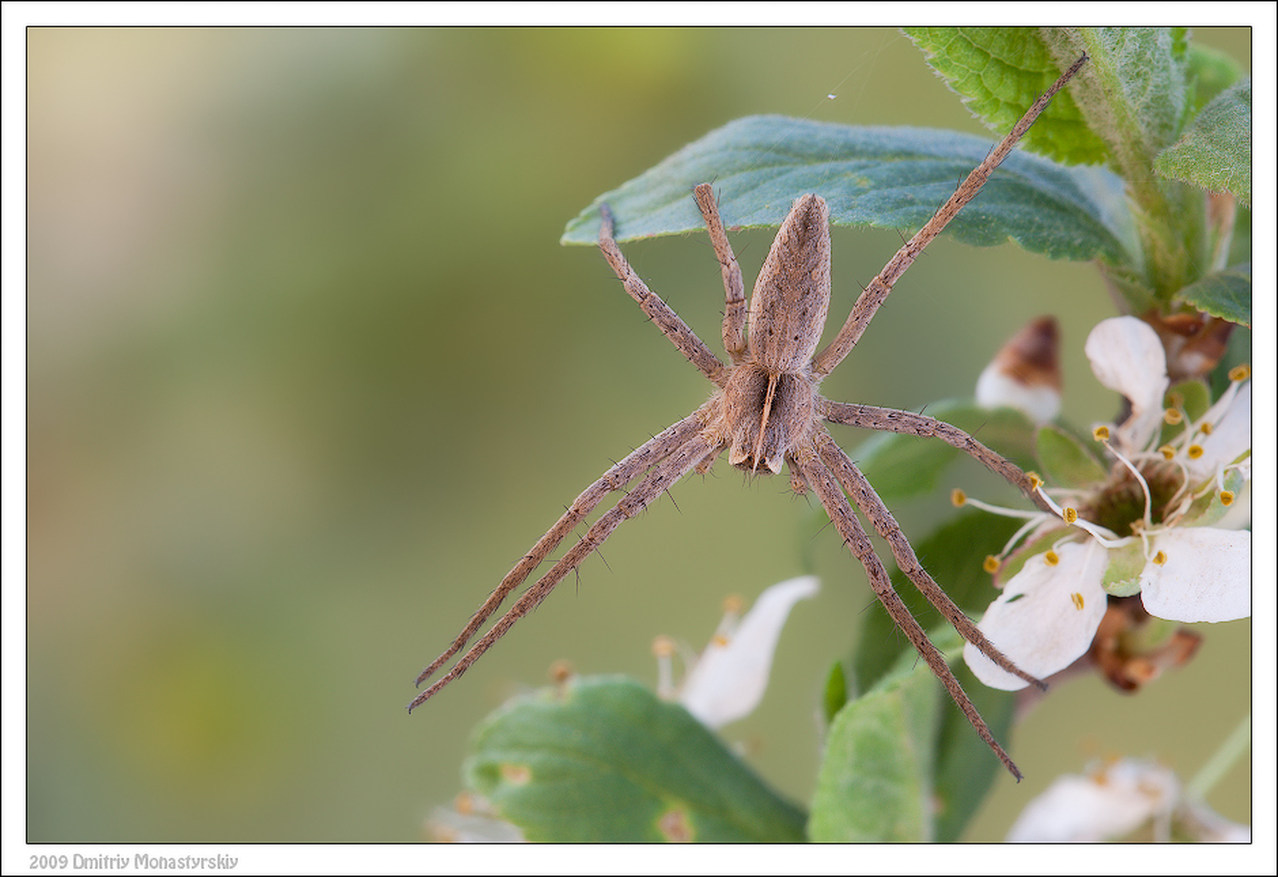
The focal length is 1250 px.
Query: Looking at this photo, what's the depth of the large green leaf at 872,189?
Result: 5.3 centimetres.
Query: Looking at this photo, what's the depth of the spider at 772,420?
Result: 6.2 centimetres.
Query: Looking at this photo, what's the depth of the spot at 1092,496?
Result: 5.5 centimetres.
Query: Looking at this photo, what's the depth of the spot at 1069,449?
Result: 5.5 centimetres.
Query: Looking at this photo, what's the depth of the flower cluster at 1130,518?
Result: 5.5 centimetres.
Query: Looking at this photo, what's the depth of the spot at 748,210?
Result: 5.4 centimetres.
